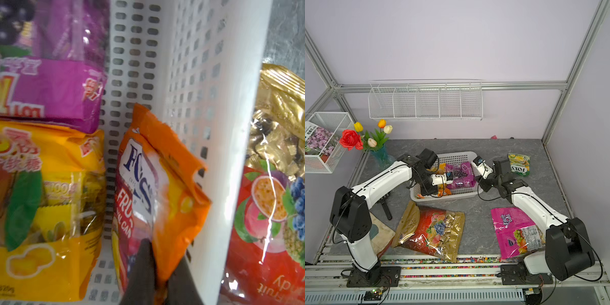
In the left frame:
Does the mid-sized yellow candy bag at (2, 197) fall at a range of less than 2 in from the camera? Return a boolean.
False

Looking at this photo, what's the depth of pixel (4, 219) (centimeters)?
12.6 cm.

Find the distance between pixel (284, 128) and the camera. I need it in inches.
6.2 in.

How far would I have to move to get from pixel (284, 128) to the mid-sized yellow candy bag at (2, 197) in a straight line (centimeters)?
23.9 cm.

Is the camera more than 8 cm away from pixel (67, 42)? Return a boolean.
True

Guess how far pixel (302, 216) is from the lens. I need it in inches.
6.1 in.

